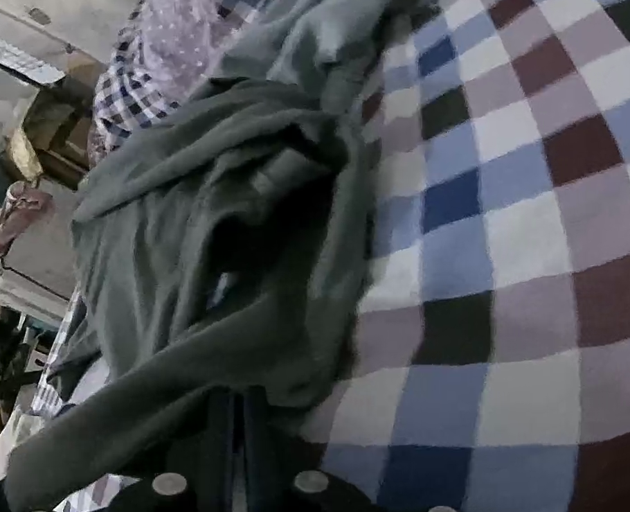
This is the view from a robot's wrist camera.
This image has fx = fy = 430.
Query: Now determine: the point at (499, 343) or the point at (159, 62), which is farther from the camera?
Result: the point at (159, 62)
Query: What's the spatial distance between the point at (484, 438) and the checked cover at (590, 258)? A rough figure will do. Say it as you would aloud.
Result: five centimetres
Query: camera to the checked cover at (590, 258) distance pls
A rough figure will do. Say it as you would aloud.
Result: ten centimetres
Query: Assess if the point at (346, 27) is at a larger distance from the camera than the point at (519, 328). Answer yes or no.
Result: yes
Query: From this vantage point, how far off is the point at (484, 438)? A rough figure will do. Say it as you would aloud.
Result: nine centimetres
